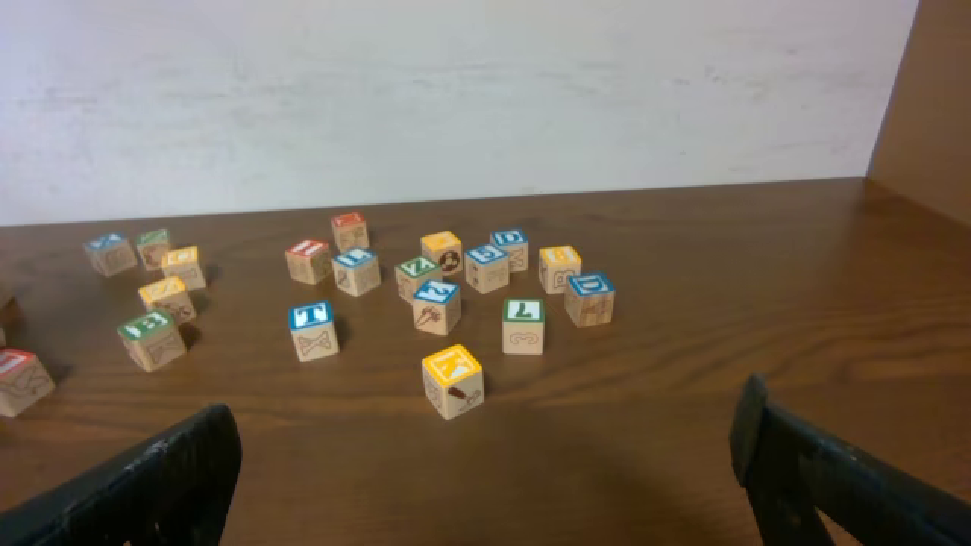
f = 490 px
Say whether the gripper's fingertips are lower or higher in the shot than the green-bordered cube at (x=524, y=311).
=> Lower.
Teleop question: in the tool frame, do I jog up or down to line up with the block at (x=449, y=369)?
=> Down.
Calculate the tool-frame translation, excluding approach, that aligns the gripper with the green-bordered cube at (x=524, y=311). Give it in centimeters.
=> 3 cm right, 10 cm down.
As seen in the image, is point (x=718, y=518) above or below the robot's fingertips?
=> Below.
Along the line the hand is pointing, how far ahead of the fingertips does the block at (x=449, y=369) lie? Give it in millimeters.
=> 185 mm.
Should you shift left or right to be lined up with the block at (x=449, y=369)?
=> Left.
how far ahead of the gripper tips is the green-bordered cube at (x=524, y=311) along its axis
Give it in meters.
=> 0.24 m.
